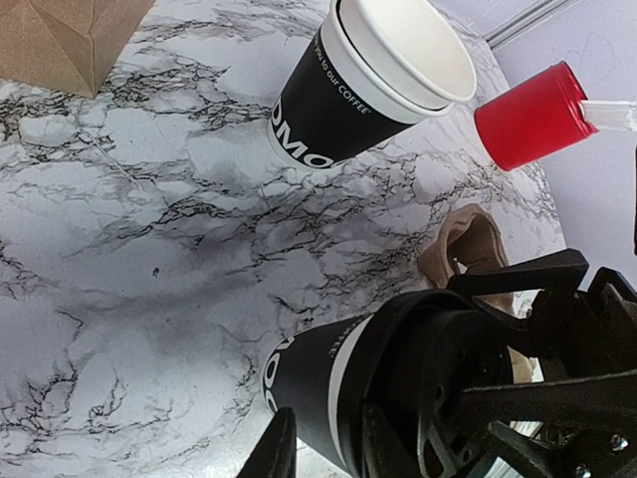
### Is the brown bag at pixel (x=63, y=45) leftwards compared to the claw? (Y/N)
Y

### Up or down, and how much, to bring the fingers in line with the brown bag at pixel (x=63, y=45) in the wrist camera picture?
up: 13.4 cm

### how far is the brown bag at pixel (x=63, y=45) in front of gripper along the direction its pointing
~8.8 cm

